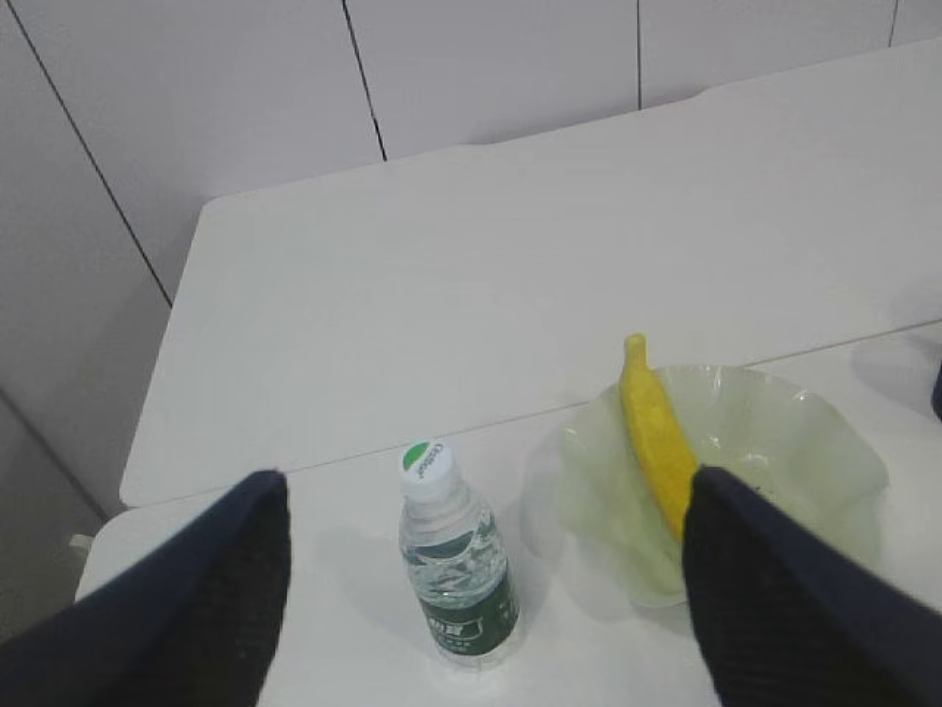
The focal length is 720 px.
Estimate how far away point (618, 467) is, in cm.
56.5
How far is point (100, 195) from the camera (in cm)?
106.6
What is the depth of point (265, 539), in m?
0.108
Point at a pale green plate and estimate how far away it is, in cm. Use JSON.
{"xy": [751, 423], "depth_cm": 56.7}
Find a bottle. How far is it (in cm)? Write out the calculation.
Location: (449, 538)
Opposite edges: (408, 568), (501, 540)
Apparent size = sqrt((501 - 408)^2 + (568 - 540)^2) = 97 px
True size ≈ 5.6 cm
Depth = focal length * true size / apparent size = 720 * 5.6 / 97 = 41.6 cm
